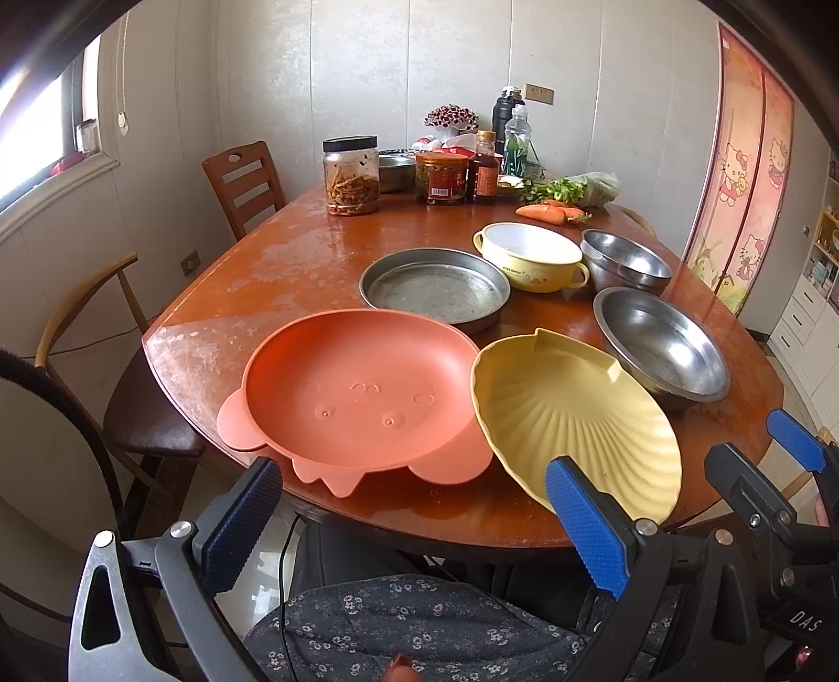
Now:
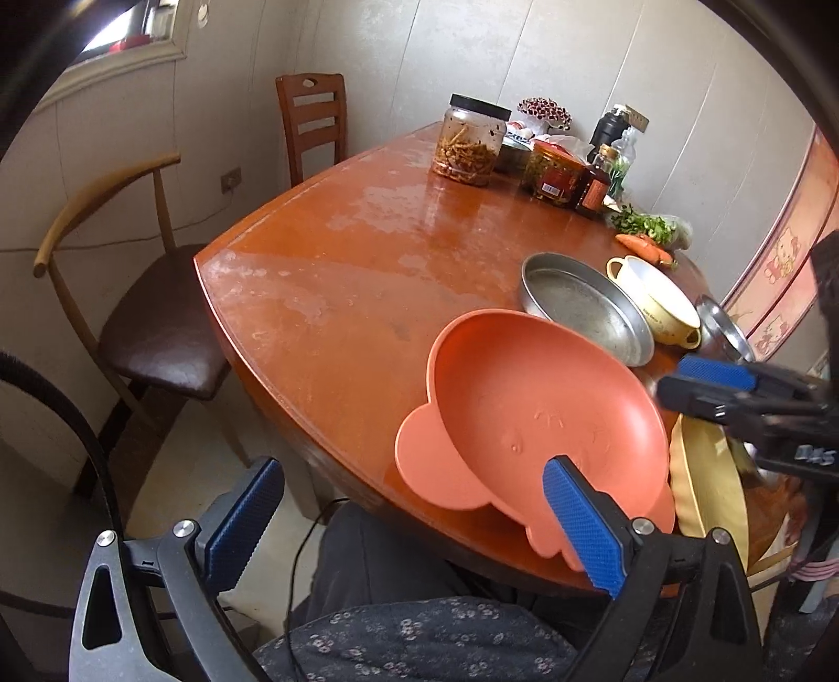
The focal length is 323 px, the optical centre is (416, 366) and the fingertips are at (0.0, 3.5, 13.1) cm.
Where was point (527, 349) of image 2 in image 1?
[348, 336]
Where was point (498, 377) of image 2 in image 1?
[322, 365]
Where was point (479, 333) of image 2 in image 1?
[300, 336]
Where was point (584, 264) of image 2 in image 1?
[439, 248]
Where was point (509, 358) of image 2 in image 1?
[332, 348]
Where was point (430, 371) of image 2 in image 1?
[246, 373]
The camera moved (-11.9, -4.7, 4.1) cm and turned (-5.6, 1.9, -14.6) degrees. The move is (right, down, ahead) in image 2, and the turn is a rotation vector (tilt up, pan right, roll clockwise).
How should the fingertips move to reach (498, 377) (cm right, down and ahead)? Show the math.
Same point in image 1: (322, 365)
Lens distortion: small
Without the rotation = (322, 365) rotated by (5.6, -1.9, 14.6) degrees = (317, 308)
Shift in x = 317 - 498 = -181 px
Pixels from centre = 317 - 416 = -99 px
Depth = (focal length * move right - pixels from centre * move ahead) / shift = (323 * (-11.9) - (-99) * 4.1) / (-181) = (-3843.7 - (-405.9)) / (-181) = -3437.8 / (-181) = 19.0 cm
Right of the camera ≈ 5.0 cm
Down from the camera ≈ 0.7 cm
Offset = (right, down, depth) - fingertips = (5.0, 0.7, 19.0) - (0.0, 3.5, 13.1) = (5.0, -2.8, 5.9) cm
Between the fingers? no
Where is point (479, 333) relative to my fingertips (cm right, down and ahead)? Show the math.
Same point in image 1: (300, 336)
Lens distortion: small
Without the rotation = (300, 336) rotated by (5.6, -1.9, 14.6) degrees = (301, 273)
Shift in x = 301 - 479 = -178 px
Pixels from centre = 301 - 416 = -115 px
Depth = (focal length * move right - pixels from centre * move ahead) / shift = (323 * (-11.9) - (-115) * 4.1) / (-178) = (-3843.7 - (-471.5)) / (-178) = -3372.2 / (-178) = 18.9 cm
Right of the camera = (x - centre x) * depth / focal length = (479 - 416) * 18.9 / 323 = 3.7 cm
Down from the camera = (y - centre y) * depth / focal length = (333 - 366) * 18.9 / 323 = -1.9 cm
Offset = (right, down, depth) - fingertips = (3.7, -1.9, 18.9) - (0.0, 3.5, 13.1) = (3.7, -5.4, 5.8) cm
Between the fingers? no
